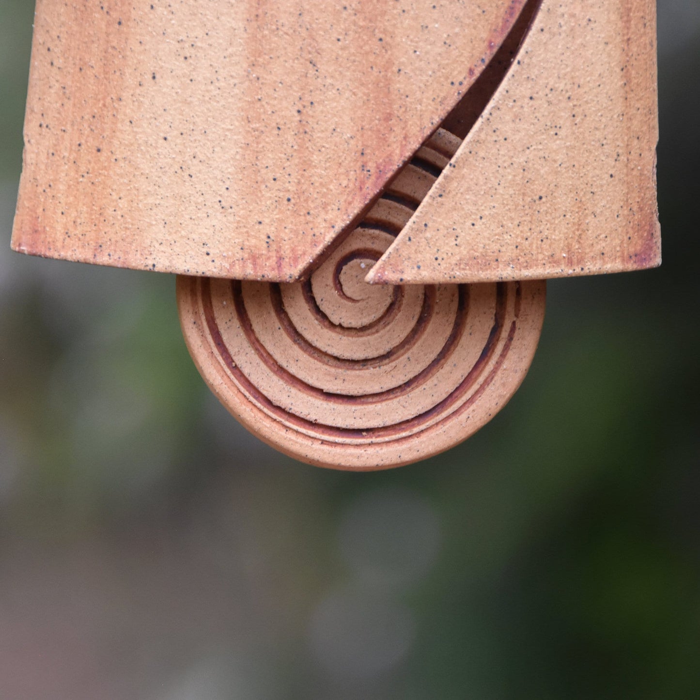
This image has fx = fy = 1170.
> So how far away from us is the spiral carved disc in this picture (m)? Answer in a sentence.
In this image, the depth of the spiral carved disc is roughly 0.17 metres.
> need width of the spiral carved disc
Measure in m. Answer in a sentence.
From the image, the width of the spiral carved disc is estimated at 0.05 metres.
